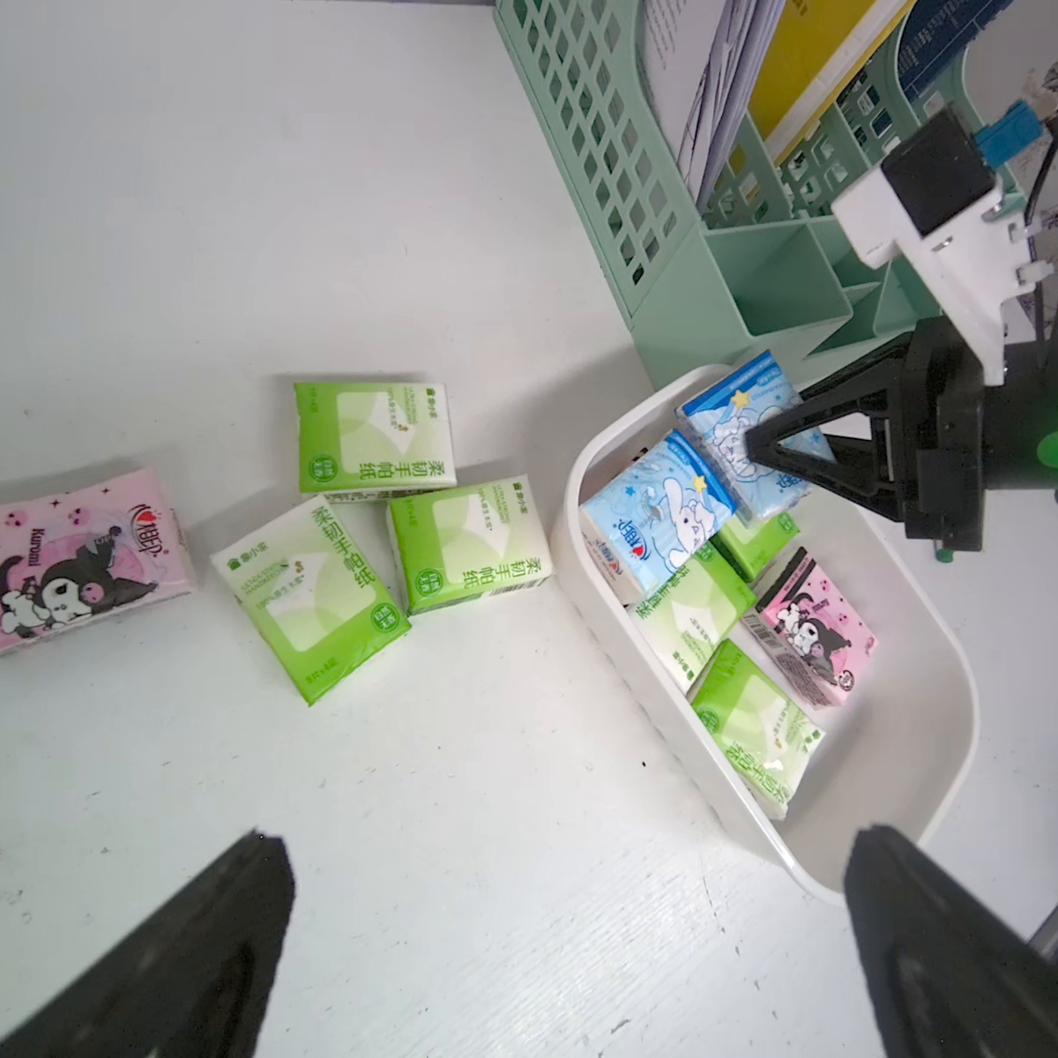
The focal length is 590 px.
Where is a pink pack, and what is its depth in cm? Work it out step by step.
Pixel: (57, 560)
Opposite edges: (53, 495), (85, 624)
Size in the image = sqrt((85 - 53)^2 + (624 - 495)^2) = 133 px
Real size ≈ 5.1 cm
Distance = focal length * real size / size in the image = 590 * 5.1 / 133 = 22.6 cm
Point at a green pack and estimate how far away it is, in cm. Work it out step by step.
Pixel: (316, 600)
Opposite edges: (265, 527), (360, 665)
Size in the image = sqrt((360 - 265)^2 + (665 - 527)^2) = 168 px
Real size ≈ 7.1 cm
Distance = focal length * real size / size in the image = 590 * 7.1 / 168 = 24.9 cm
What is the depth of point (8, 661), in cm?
24.2
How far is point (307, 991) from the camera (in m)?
0.245
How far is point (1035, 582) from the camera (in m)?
0.474
